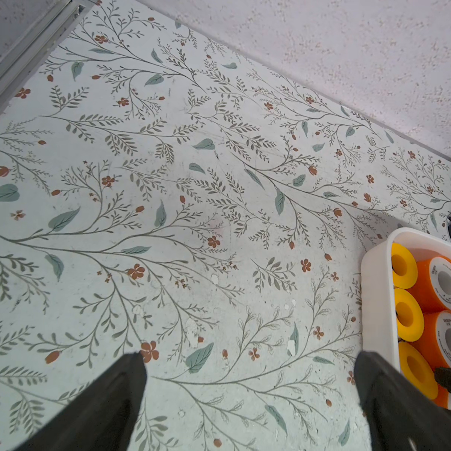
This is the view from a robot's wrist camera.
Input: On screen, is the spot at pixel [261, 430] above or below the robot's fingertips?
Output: Below
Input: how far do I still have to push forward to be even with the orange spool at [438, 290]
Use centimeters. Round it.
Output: 19 centimeters
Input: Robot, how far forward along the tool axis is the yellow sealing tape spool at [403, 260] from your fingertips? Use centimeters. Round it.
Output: 22 centimeters
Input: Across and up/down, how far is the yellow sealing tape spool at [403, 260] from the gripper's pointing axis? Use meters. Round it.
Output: Right by 0.20 meters; down by 0.11 meters
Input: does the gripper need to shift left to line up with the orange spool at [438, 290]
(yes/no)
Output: No
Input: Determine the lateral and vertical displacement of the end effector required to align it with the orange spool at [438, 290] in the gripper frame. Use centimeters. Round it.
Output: Right by 24 centimeters; down by 13 centimeters
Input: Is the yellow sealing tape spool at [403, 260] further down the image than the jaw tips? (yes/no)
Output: No
